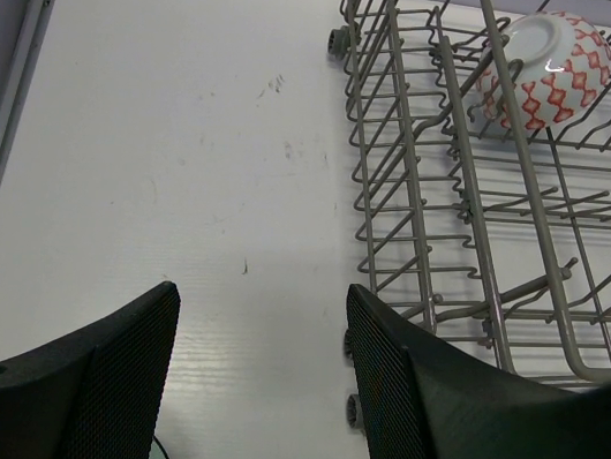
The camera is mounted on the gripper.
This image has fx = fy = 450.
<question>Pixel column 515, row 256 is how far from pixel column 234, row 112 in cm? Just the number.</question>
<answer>31.6</answer>
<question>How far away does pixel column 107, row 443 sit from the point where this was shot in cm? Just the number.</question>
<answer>8.8</answer>
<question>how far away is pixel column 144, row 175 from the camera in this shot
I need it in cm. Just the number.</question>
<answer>41.7</answer>
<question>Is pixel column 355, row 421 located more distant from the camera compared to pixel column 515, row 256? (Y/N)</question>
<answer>N.</answer>
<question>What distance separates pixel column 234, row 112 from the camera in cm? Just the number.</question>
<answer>46.7</answer>
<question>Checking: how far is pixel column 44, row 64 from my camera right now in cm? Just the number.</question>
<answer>44.7</answer>
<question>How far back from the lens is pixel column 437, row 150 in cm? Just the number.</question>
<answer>49.4</answer>
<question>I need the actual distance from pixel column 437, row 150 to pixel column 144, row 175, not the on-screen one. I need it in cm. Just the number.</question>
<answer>30.4</answer>
